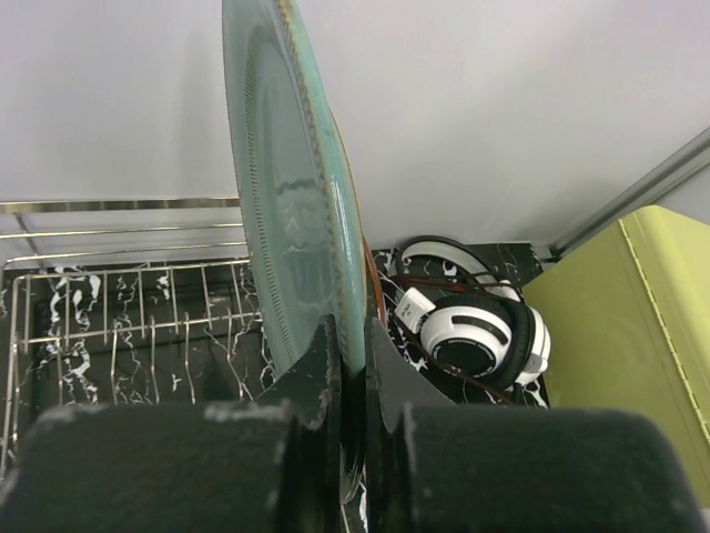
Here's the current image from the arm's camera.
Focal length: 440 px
> How far from the camera would you say point (178,222) is? Answer in inches. Format: JSON
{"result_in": 16.0}
> Determine the distance from point (180,136) to point (125,83). Answer in inches. Format: JSON
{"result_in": 2.1}
> point (642,314) vs point (125,83), which is further away
Format: JSON
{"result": "point (642,314)"}
